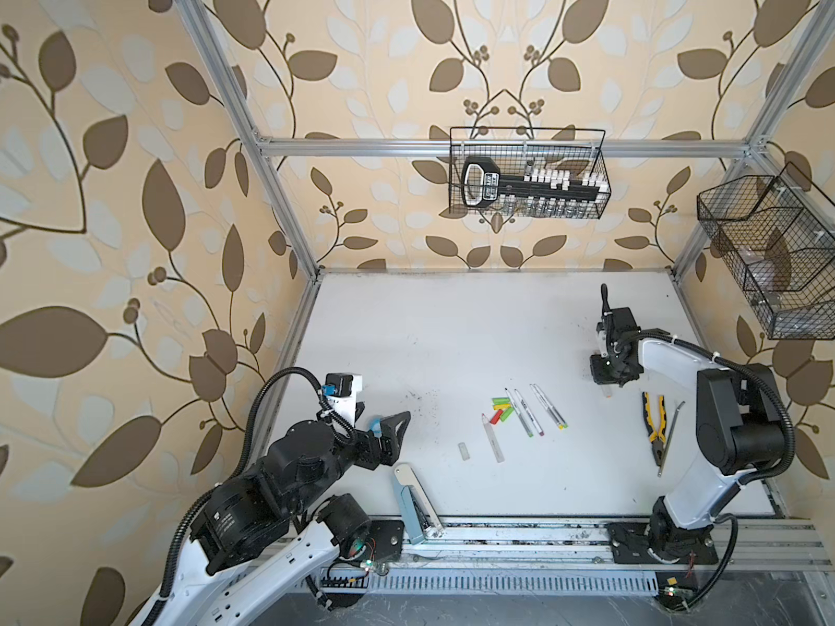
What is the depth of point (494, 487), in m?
0.826
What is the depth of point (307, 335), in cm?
110.1
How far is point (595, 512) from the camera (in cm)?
78.7
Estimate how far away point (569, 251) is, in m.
1.212
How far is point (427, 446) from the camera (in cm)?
88.8
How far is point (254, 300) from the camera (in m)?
0.984
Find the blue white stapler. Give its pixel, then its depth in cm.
(422, 522), 75.5 cm
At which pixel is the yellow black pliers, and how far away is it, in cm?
(659, 437), 86.7 cm
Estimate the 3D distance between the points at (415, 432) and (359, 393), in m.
0.370
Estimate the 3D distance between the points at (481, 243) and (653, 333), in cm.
62.7
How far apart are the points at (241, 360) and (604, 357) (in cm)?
85.4
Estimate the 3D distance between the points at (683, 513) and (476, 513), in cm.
38.3
